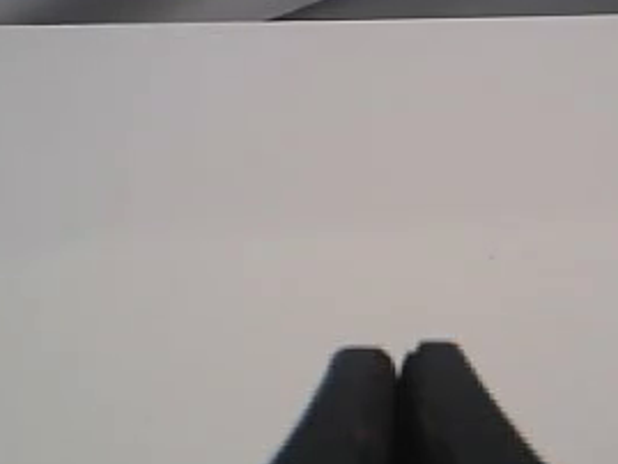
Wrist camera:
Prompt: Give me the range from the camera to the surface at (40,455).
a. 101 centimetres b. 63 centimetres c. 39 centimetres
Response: c

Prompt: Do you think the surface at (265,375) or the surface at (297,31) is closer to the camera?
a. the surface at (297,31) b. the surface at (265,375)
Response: b

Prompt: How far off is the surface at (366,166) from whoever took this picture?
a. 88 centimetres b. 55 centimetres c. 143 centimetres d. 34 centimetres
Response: b

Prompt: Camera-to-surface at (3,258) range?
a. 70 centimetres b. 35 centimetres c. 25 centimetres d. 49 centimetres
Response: d

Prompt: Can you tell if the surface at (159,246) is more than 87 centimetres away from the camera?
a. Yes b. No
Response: b

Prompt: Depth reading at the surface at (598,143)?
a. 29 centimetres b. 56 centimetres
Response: b

